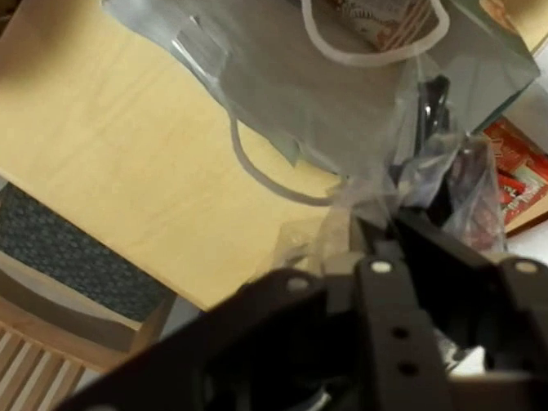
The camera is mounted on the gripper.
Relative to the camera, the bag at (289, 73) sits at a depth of 40.5 centimeters.
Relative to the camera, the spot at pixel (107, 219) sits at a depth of 76.8 centimeters.
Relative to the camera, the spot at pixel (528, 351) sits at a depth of 9.7 centimeters.
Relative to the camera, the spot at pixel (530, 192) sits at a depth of 61.6 centimeters.
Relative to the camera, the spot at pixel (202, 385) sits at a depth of 9.6 centimeters.
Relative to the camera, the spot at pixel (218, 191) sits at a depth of 71.5 centimeters.
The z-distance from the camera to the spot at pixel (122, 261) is 123.2 centimeters.
